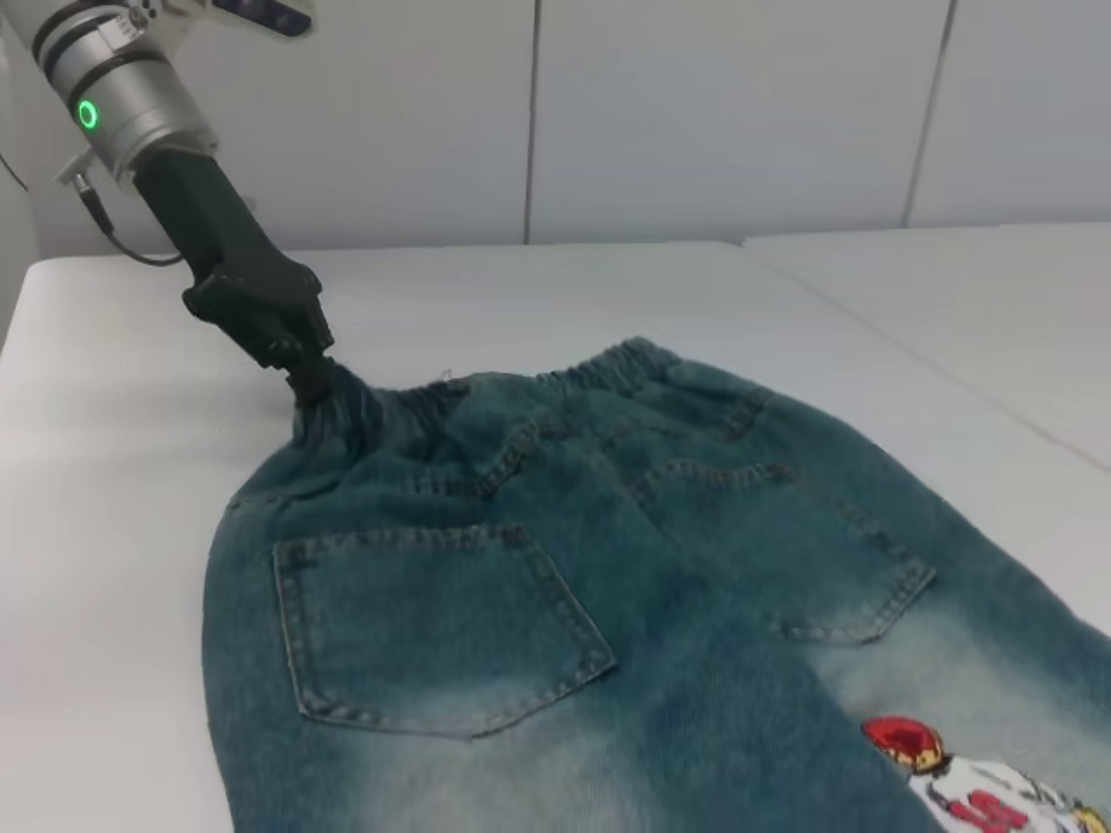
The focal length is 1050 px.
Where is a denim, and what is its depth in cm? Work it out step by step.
Position in the image: (622, 590)
Edge pixels: (207, 587), (1042, 585)
Apparent size = sqrt((1042 - 207)^2 + (587 - 585)^2) = 835 px
True size: about 37.0 cm
Depth = focal length * true size / apparent size = 1050 * 37.0 / 835 = 46.5 cm
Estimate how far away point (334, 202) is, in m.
0.888
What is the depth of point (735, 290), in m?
0.872
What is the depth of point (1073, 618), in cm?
46.2
